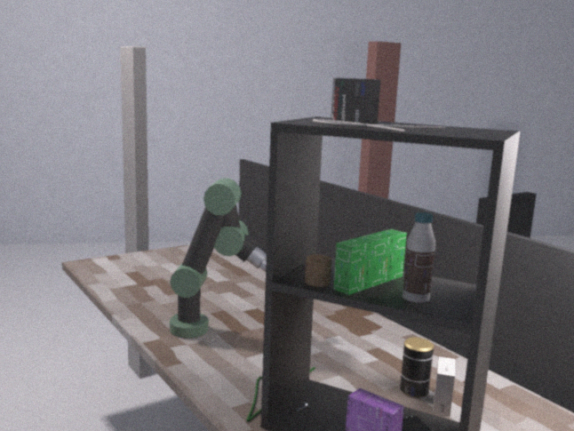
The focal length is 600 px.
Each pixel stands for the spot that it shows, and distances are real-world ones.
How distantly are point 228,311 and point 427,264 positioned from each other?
0.878m

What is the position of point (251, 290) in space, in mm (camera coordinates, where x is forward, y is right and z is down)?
(1996, -120, 247)

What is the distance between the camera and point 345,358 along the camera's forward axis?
1.549 m

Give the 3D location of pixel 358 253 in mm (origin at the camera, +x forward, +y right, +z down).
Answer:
(1100, 129, 69)

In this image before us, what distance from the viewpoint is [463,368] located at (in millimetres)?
1527

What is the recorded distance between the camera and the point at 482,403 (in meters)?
1.194

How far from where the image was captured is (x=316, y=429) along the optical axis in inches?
47.59

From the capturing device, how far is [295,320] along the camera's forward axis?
4.198ft

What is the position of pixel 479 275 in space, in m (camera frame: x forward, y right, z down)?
(0.975, 0.308, 0.097)

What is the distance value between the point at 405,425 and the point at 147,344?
2.310 ft

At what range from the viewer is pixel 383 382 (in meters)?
1.437

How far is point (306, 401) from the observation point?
1311 mm

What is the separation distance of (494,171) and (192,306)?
0.948m

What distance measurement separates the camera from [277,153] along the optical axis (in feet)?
3.593

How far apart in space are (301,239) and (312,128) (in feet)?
0.920

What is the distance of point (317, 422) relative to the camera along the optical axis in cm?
123.3

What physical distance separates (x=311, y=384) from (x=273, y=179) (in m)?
0.535
